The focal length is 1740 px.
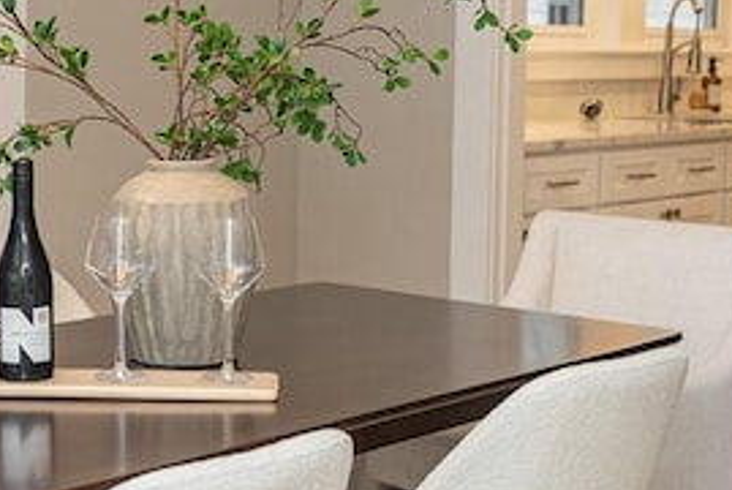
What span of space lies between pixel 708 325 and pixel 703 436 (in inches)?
14.8

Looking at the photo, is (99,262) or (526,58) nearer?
(99,262)

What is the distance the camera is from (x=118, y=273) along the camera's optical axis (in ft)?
7.90

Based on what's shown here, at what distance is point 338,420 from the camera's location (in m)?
2.26

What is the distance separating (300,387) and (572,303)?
1.21 metres

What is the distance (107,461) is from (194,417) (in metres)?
0.25

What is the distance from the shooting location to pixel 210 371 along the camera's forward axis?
2480 mm

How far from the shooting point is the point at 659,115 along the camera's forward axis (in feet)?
21.4

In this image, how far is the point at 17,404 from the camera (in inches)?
90.7

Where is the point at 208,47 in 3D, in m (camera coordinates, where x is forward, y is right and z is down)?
(2.48, -0.23, -0.28)

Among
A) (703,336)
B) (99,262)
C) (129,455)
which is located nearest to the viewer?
(129,455)

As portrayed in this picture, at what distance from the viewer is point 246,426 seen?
221 centimetres

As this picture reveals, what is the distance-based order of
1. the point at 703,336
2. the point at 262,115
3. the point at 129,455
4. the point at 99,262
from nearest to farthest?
the point at 129,455 → the point at 99,262 → the point at 703,336 → the point at 262,115

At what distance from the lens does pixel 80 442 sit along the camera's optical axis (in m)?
2.11

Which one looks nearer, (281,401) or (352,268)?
(281,401)

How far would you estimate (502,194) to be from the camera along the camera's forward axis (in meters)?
4.74

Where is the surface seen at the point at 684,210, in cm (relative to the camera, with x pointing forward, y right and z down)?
(596, 106, -12)

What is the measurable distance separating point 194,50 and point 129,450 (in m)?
0.80

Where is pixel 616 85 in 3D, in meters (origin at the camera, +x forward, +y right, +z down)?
(6.42, 0.91, -0.58)

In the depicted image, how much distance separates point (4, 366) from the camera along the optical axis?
7.80ft

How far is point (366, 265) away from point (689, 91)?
7.43ft

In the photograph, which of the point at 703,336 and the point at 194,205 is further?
the point at 703,336

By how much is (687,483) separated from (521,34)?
2.75 ft
